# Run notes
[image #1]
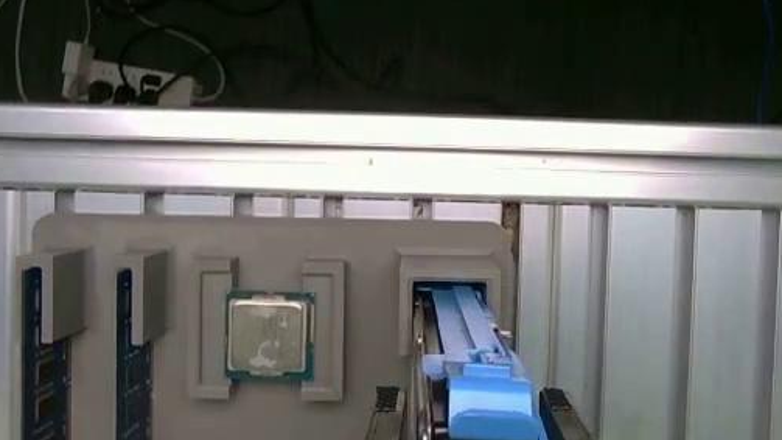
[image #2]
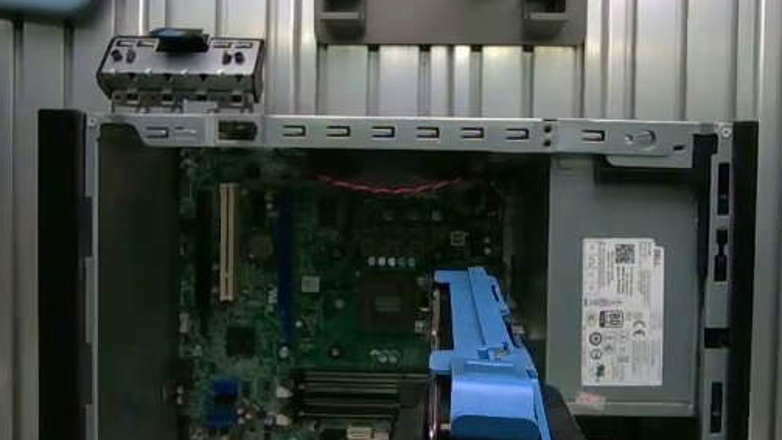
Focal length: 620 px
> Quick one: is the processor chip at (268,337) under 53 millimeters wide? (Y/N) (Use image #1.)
Y
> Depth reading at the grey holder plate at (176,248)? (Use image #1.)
approximately 262 millimeters
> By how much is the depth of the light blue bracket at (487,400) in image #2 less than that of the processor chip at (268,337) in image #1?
128 millimeters
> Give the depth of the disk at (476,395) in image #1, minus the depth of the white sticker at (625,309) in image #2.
-189 millimeters
